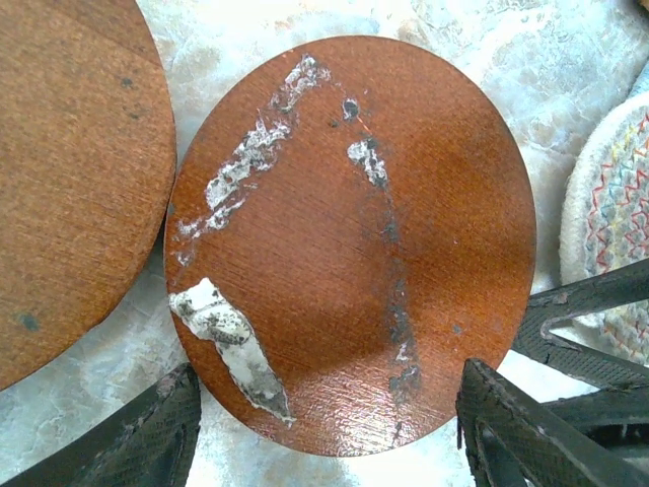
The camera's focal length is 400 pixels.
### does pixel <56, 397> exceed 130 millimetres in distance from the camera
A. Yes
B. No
B. No

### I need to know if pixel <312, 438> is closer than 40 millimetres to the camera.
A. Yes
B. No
B. No

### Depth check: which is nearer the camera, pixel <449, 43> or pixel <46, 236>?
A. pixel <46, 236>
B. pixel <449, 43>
A. pixel <46, 236>

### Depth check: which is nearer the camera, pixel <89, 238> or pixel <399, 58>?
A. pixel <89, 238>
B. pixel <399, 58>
A. pixel <89, 238>

